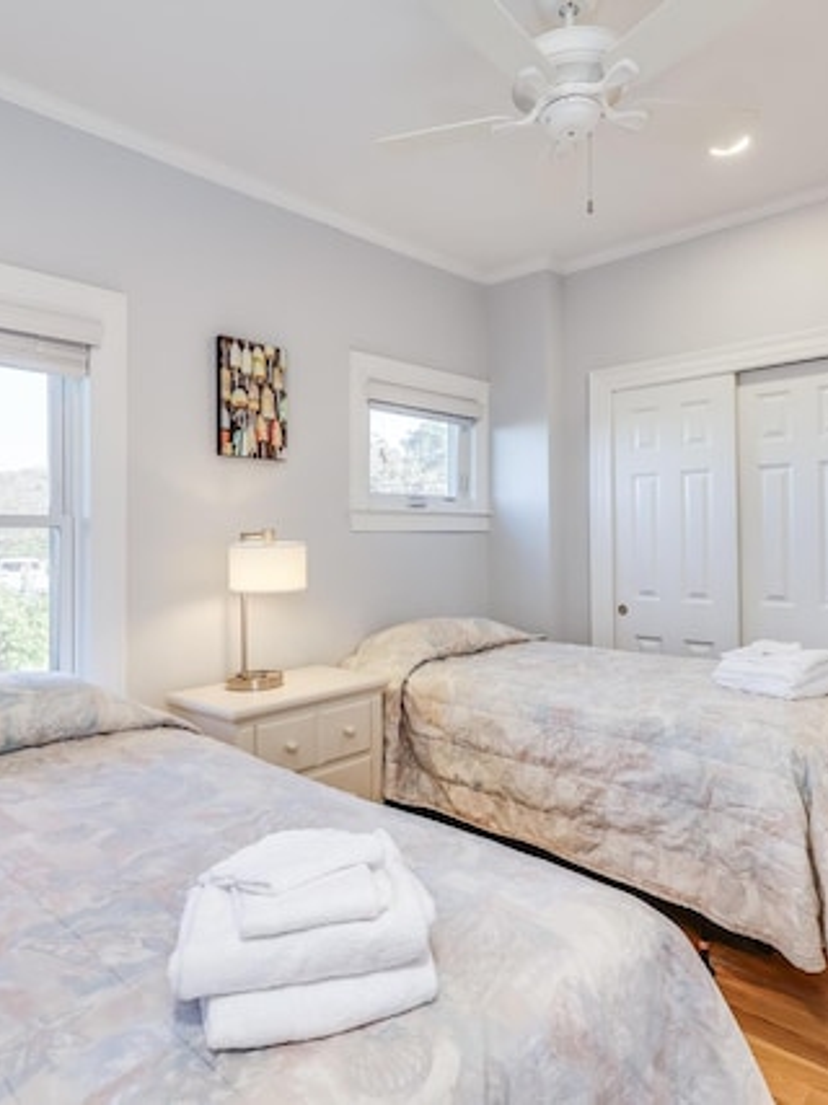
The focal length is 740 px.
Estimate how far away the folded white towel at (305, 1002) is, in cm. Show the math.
Edges: (203, 1030), (438, 986)
Actual size ≈ 26.8 cm
Size in pixels = sqrt((438 - 203)^2 + (1030 - 986)^2) = 239 px
Distance = focal length * actual size / size in pixels = 740 * 26.8 / 239 = 83.0 cm
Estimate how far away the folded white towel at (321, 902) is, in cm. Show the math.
Edges: (234, 915), (390, 887)
Actual size ≈ 19.2 cm
Size in pixels = sqrt((390 - 234)^2 + (915 - 887)^2) = 158 px
Distance = focal length * actual size / size in pixels = 740 * 19.2 / 158 = 89.9 cm
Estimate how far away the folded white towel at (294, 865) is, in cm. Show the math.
Edges: (198, 882), (385, 835)
Actual size ≈ 25.9 cm
Size in pixels = sqrt((385 - 198)^2 + (882 - 835)^2) = 193 px
Distance = focal length * actual size / size in pixels = 740 * 25.9 / 193 = 99.3 cm
